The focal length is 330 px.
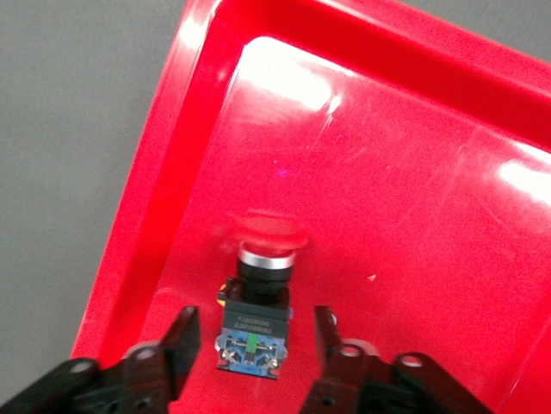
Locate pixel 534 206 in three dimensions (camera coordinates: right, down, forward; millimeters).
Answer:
(139, -2, 179)

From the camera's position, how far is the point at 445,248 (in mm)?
184

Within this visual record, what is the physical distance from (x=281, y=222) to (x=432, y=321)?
104 mm

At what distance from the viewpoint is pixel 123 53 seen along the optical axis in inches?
6.97

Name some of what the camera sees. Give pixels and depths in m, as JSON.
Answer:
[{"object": "red button", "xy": [256, 297], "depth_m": 0.164}]

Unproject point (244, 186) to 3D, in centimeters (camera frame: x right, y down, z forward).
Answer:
(-1.8, -1.3, 18.3)

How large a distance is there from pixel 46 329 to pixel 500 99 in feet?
0.93

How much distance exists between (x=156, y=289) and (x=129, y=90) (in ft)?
0.37

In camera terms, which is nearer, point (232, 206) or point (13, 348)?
point (232, 206)

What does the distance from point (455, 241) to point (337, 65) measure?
4.51 inches

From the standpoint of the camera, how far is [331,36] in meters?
0.16

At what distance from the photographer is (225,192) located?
184 millimetres

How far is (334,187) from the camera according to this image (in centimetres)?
18.1

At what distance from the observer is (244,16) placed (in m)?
0.16

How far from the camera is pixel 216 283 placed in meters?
0.19

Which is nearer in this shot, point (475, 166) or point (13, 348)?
point (475, 166)

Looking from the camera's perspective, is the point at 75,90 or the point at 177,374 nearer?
the point at 177,374

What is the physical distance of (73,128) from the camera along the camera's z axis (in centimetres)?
18.4
